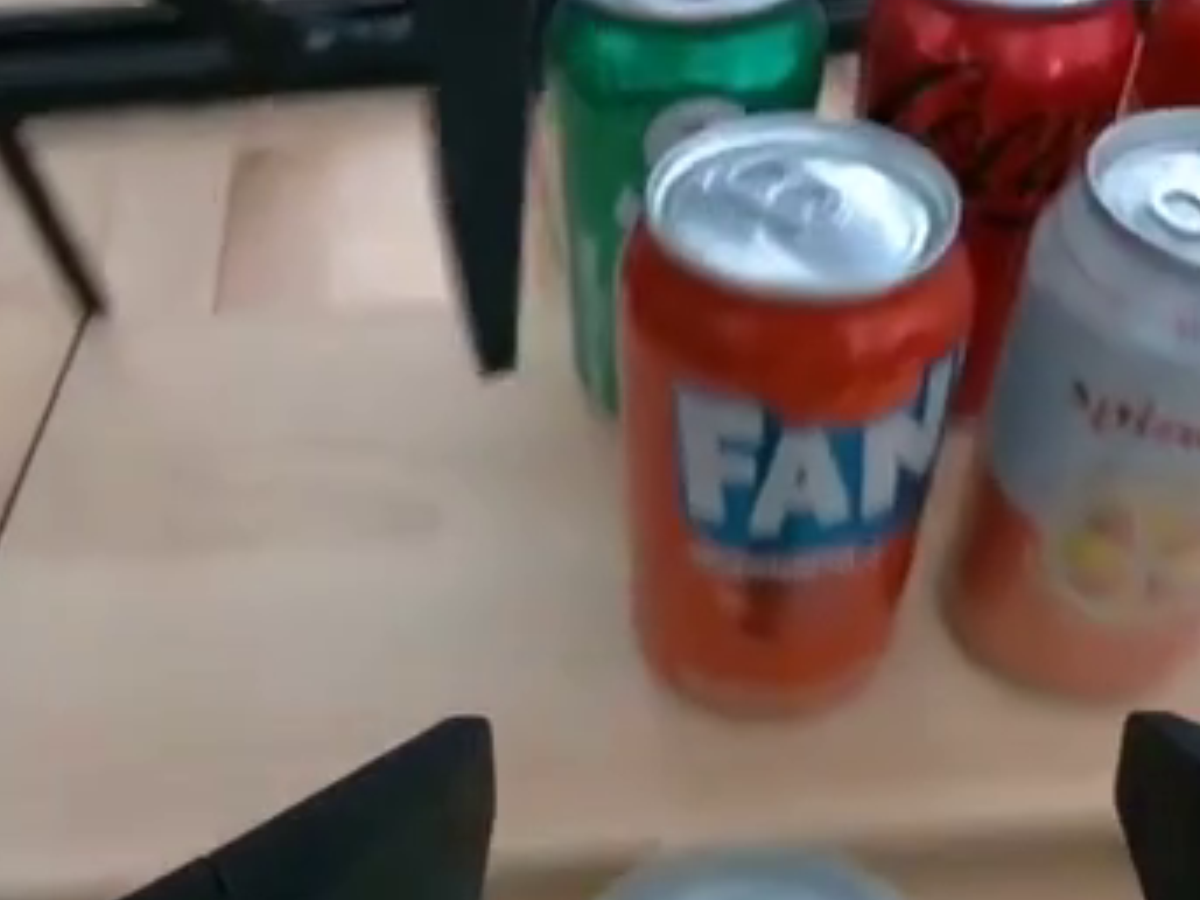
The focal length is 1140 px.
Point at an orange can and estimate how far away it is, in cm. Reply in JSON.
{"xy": [795, 271], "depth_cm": 18.4}
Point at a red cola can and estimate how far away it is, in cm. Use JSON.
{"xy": [1005, 26], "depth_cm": 24.3}
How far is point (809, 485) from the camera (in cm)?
19.8
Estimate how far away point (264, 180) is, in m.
0.481
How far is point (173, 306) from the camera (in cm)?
42.3
